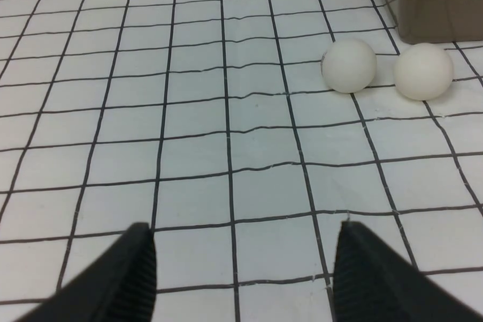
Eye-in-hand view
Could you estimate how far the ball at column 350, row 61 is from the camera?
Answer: around 341 millimeters
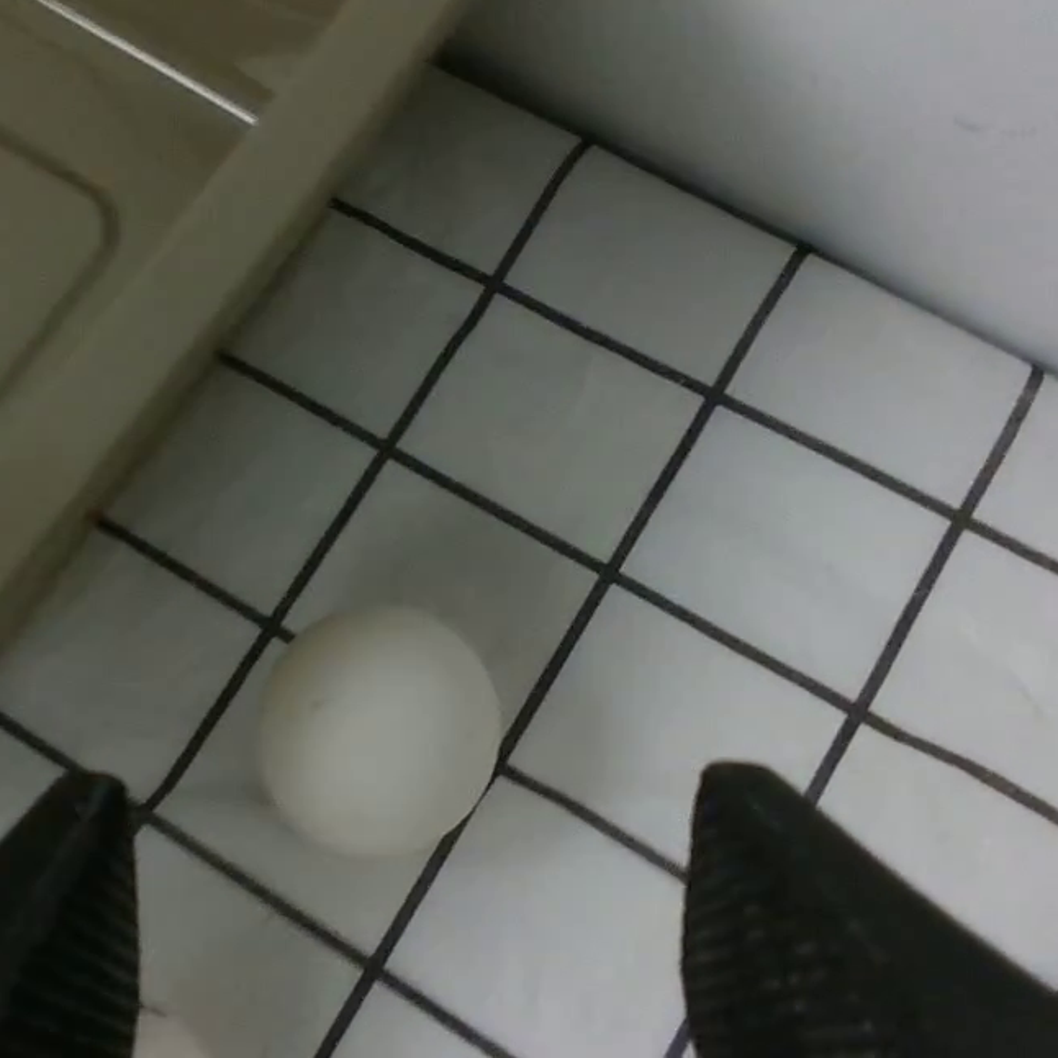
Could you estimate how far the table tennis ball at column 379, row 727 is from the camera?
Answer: around 248 millimeters
